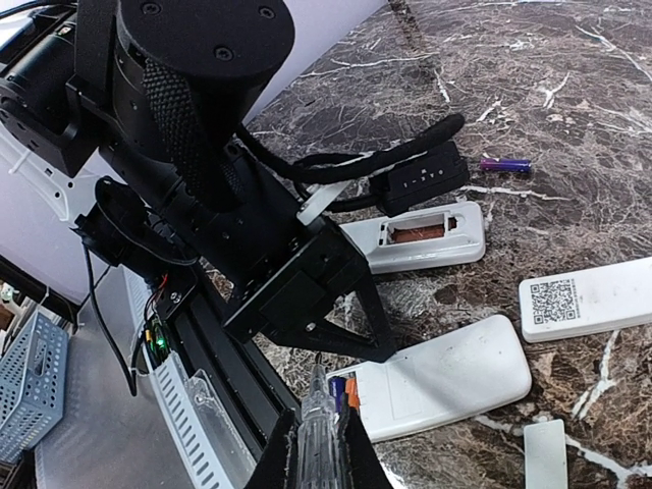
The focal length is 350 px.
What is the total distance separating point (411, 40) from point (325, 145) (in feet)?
0.83

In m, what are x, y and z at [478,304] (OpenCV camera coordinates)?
(0.108, 0.039, 0.214)

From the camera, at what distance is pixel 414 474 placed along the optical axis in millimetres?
173

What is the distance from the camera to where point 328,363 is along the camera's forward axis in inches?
9.84

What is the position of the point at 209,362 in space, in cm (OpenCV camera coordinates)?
(-10.4, 11.3, 31.4)

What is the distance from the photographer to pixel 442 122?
152 mm

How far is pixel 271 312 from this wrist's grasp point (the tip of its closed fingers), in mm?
59

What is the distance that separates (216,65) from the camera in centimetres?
8.3

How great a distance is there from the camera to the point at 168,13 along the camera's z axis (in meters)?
0.08

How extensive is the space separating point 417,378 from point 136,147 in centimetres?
18.9

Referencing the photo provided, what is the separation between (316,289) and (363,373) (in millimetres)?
99

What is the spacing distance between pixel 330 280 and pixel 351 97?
1.267ft

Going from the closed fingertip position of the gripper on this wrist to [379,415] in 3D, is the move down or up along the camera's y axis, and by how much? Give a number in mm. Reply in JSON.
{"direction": "down", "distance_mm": 50}

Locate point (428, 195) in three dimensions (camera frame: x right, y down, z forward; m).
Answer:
(0.057, -0.026, 0.172)

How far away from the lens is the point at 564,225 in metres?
0.20

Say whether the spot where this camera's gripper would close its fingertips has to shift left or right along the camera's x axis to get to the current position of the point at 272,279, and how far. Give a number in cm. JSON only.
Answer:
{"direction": "left", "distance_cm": 1.8}

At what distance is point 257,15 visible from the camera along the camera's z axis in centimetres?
9.3

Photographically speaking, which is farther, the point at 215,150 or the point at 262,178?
the point at 262,178

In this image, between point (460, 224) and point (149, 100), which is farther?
point (460, 224)

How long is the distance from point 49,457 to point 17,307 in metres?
0.70

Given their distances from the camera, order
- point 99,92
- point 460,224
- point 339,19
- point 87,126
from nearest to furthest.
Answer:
point 99,92
point 87,126
point 460,224
point 339,19

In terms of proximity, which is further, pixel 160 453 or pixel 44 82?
pixel 160 453

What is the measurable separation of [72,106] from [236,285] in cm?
11.6

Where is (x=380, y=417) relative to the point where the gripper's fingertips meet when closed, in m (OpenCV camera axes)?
(0.038, 0.051, 0.096)

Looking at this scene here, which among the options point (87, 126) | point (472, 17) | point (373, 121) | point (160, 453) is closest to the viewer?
point (87, 126)

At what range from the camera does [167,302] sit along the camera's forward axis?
396 mm

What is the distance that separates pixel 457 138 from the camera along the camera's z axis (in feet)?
1.01
